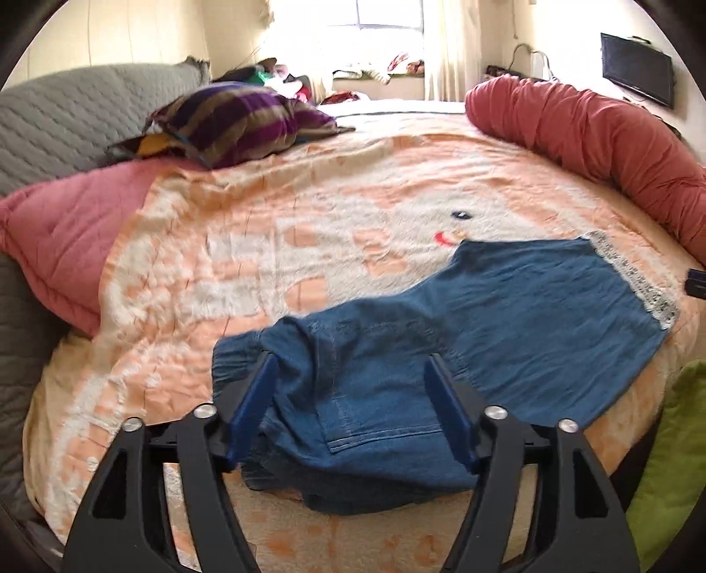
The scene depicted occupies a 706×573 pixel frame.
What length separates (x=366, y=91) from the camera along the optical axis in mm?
2263

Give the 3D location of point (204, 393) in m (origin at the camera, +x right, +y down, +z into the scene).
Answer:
(-0.123, 0.087, 0.193)

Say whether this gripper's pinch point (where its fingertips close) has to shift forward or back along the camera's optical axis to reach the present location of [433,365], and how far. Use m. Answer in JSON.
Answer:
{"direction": "back", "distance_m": 0.027}

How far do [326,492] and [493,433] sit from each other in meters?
0.110

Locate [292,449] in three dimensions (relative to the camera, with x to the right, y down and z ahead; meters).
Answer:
(-0.032, 0.087, 0.127)

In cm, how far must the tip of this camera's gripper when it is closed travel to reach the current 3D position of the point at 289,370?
5.4

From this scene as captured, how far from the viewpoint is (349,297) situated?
0.278m

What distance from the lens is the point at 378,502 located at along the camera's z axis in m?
0.117

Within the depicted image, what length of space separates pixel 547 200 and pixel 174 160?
0.836 m

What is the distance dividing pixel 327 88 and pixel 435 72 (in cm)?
120.4

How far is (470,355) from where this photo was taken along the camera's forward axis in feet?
0.664

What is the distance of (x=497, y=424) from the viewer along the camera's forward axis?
0.065m

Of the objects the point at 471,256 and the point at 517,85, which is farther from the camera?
the point at 517,85

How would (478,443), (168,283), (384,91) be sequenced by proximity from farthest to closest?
(384,91), (168,283), (478,443)

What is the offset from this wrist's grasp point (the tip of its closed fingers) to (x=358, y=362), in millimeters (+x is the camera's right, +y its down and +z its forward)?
(6, 20, 66)

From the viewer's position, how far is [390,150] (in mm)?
592

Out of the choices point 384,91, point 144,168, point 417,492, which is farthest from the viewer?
point 384,91

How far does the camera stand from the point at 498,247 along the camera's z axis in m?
0.291

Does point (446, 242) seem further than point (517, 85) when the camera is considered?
No

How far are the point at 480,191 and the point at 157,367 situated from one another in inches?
22.29

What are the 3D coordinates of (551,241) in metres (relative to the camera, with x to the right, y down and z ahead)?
(0.285, -0.068, 0.302)

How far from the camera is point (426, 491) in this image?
0.116 metres

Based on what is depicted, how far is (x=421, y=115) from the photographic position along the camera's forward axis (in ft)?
3.441

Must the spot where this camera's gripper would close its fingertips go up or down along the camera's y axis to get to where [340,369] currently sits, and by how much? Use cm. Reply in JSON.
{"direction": "down", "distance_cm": 2.1}

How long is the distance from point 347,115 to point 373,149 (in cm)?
72.7

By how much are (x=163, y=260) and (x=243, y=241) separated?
13.4 centimetres
